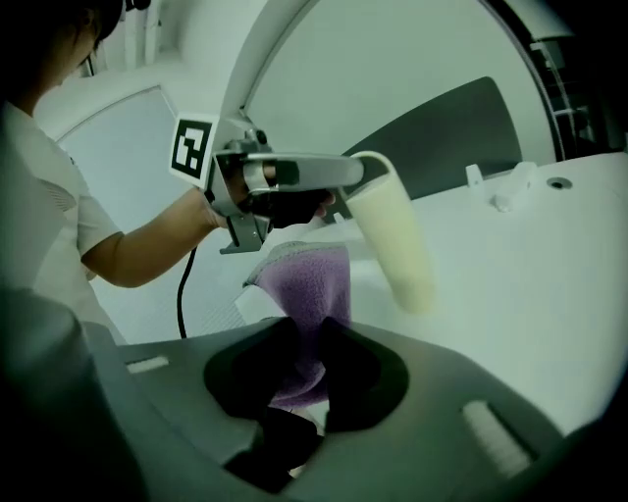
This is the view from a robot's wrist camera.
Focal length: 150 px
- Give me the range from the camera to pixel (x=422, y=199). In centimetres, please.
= 41.4
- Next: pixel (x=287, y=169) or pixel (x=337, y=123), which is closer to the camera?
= pixel (x=287, y=169)
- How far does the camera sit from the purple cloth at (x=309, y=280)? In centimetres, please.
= 10.3
